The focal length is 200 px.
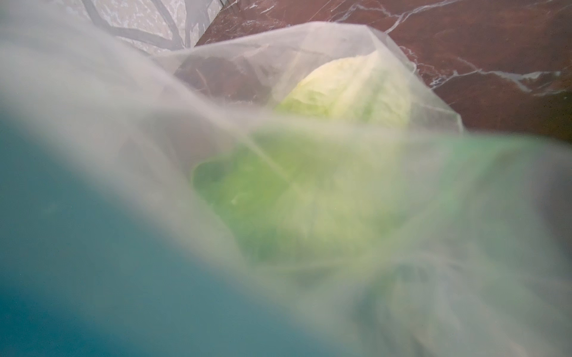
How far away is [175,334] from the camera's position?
6.6 centimetres

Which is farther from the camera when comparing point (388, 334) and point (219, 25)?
point (219, 25)

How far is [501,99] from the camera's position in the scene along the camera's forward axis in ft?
0.518

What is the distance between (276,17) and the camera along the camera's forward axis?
36.4 centimetres

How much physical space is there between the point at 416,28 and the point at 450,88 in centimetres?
9.0

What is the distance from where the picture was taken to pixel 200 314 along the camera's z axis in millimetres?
83

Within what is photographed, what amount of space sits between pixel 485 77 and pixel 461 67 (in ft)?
0.067

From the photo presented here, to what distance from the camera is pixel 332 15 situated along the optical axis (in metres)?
0.296

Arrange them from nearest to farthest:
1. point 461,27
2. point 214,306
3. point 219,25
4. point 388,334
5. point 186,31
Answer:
point 388,334 < point 214,306 < point 461,27 < point 219,25 < point 186,31

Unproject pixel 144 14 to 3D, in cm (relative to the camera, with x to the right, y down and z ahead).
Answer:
(-30.8, -35.3, 45.8)

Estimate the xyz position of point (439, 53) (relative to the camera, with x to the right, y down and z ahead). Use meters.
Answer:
(0.157, -0.116, 0.197)

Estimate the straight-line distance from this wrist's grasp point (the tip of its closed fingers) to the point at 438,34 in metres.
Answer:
0.273

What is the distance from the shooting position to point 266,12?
15.30 inches

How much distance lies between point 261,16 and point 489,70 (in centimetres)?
37.4

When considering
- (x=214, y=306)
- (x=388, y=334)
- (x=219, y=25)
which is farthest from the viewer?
(x=219, y=25)

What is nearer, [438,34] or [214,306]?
[214,306]

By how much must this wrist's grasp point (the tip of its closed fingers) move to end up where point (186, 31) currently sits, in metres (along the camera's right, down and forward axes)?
(-0.246, -0.417, 0.432)

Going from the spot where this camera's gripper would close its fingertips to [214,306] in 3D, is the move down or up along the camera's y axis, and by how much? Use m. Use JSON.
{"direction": "down", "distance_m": 0.026}

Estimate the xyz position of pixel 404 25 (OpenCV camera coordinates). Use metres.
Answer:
(0.143, -0.165, 0.230)

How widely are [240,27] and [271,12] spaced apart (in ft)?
0.239

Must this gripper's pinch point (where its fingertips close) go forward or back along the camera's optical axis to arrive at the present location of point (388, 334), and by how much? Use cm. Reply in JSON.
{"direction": "back", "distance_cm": 3.1}

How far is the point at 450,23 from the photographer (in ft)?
0.670

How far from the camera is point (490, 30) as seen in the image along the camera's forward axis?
18.4cm

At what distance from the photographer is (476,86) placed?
0.557ft

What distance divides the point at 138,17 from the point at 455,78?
606 millimetres

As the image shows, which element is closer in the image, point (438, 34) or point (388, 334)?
point (388, 334)

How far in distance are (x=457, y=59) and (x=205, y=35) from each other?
19.37 inches
